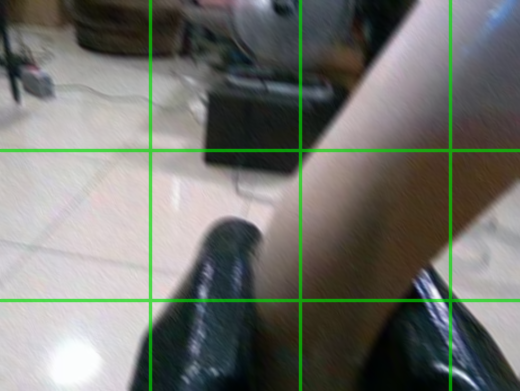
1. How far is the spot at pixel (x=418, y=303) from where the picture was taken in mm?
That's 62 millimeters.
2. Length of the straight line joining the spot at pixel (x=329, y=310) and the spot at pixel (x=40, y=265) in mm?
Estimated: 1149 millimeters.
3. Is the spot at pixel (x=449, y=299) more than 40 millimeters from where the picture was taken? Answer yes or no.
yes
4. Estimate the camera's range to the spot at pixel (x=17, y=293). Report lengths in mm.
994 millimeters from the camera.
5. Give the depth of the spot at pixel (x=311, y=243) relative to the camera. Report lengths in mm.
Looks like 60 millimeters.
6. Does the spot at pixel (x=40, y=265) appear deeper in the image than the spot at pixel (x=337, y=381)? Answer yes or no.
yes
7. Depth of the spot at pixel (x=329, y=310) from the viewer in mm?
Its depth is about 61 millimeters.
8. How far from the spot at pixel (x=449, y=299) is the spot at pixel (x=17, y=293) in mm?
Best guess: 1103 millimeters.
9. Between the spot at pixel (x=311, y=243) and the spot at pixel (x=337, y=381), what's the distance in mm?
Just about 23 millimeters.
